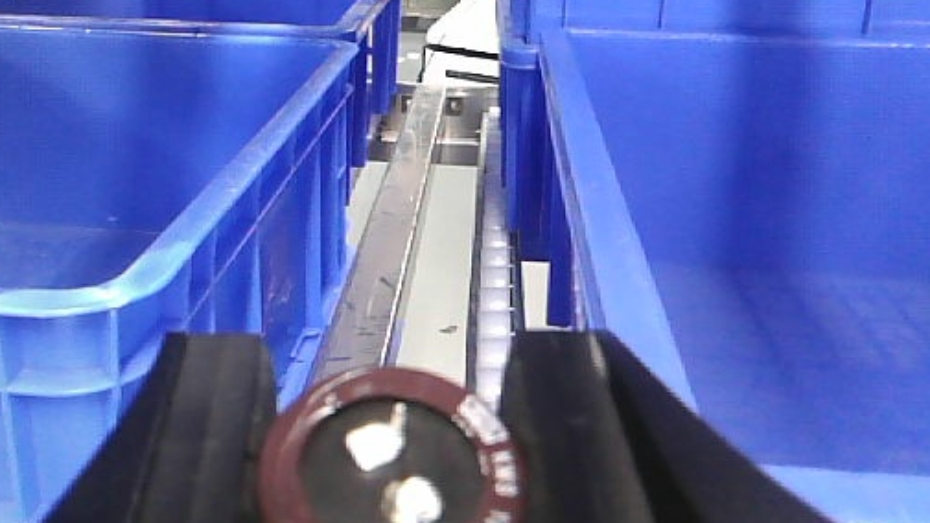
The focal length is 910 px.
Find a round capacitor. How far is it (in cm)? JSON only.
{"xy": [389, 466], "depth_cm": 8.7}
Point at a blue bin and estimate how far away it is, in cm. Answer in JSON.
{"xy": [28, 203], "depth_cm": 69.1}
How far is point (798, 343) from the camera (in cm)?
55.2
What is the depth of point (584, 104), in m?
0.428
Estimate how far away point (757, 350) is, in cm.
54.7
